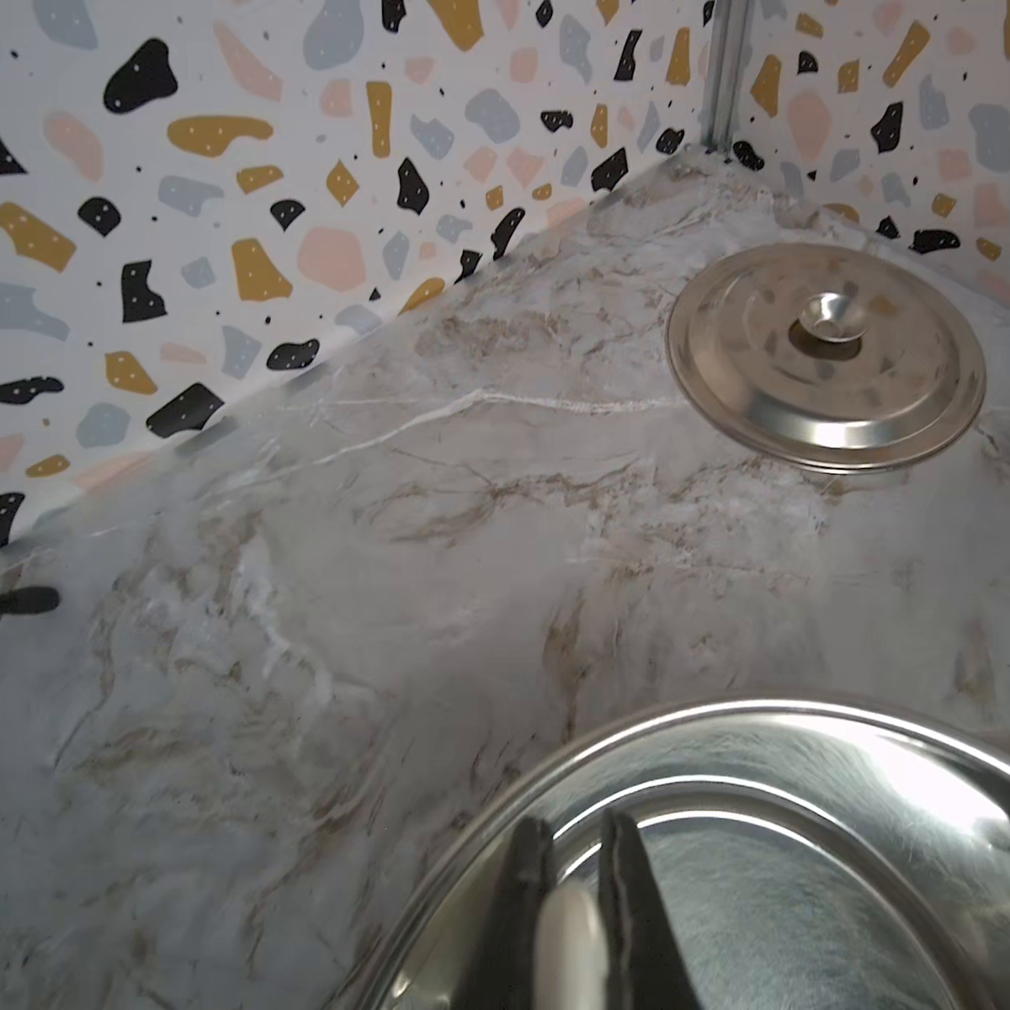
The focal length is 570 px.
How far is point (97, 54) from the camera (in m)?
0.327
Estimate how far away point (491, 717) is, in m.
0.344
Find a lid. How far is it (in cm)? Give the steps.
Pixel: (746, 367)
Edges: (676, 299), (977, 416)
Size in the image = sqrt((977 - 676)^2 + (416 - 299)^2) = 323 px
Physical size ≈ 26.2 cm
Depth = focal length * physical size / size in the image = 570 * 26.2 / 323 = 46.2 cm
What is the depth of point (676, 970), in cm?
6.3
